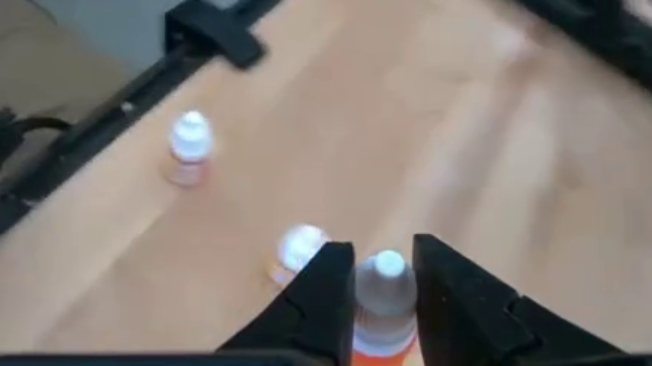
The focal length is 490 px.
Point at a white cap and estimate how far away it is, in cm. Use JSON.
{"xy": [191, 132], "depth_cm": 21.0}
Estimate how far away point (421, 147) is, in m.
0.304
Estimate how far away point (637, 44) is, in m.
0.410
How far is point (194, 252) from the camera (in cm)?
22.7
